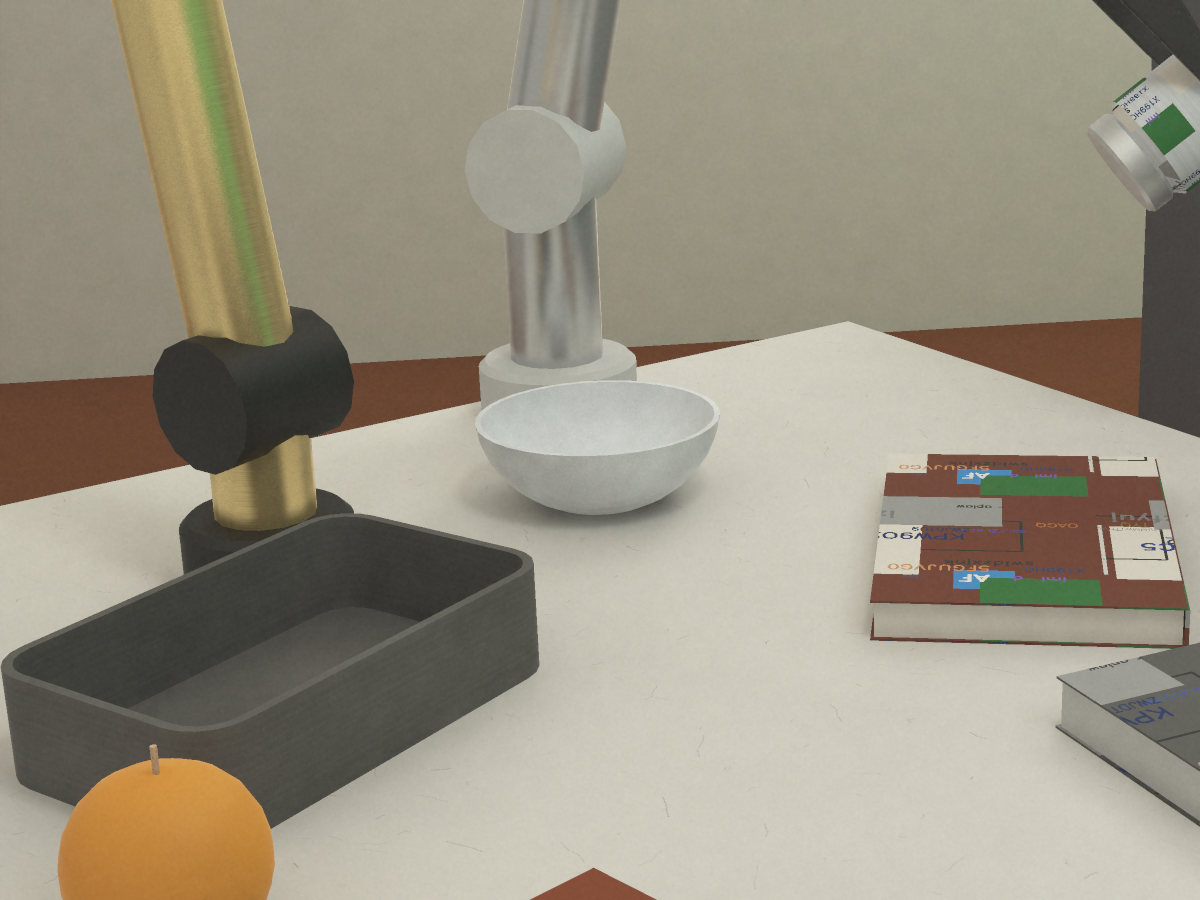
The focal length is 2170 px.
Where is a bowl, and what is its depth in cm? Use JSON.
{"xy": [598, 431], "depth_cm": 121.3}
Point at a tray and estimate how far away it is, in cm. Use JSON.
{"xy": [272, 646], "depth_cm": 99.0}
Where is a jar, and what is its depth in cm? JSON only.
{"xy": [1154, 135], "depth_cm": 111.5}
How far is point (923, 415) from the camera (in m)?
1.279
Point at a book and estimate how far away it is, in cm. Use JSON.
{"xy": [1027, 553], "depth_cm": 101.4}
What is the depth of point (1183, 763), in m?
0.808
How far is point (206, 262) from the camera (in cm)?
100.8
